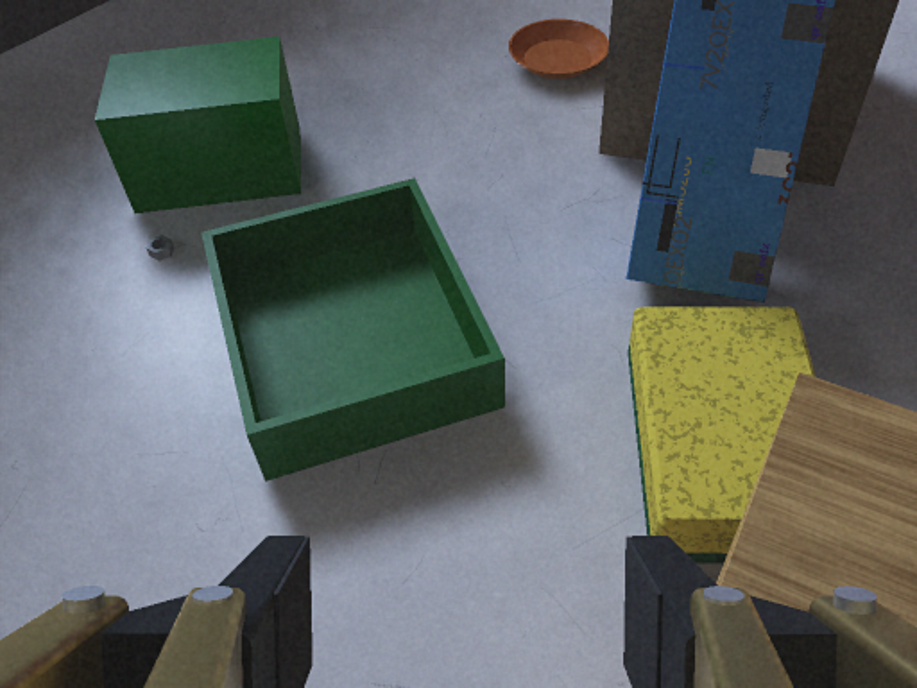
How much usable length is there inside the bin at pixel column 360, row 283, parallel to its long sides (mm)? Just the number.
96
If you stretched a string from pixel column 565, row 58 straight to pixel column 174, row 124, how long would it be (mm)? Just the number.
206
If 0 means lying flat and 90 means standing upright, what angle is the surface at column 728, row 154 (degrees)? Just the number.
60
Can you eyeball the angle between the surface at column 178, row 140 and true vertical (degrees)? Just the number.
0
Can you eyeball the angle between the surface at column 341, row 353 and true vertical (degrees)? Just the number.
90
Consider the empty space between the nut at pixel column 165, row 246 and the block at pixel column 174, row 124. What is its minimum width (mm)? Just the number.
23
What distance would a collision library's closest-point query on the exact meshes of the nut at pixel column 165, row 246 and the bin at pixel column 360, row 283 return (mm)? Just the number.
29
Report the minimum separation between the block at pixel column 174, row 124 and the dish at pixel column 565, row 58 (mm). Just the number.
114
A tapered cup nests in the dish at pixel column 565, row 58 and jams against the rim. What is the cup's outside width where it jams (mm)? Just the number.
50
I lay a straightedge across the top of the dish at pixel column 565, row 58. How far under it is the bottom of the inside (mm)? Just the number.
7
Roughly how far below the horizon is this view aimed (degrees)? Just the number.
49
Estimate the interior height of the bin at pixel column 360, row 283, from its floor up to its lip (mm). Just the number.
24
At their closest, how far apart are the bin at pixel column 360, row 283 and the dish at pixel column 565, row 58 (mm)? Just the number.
118
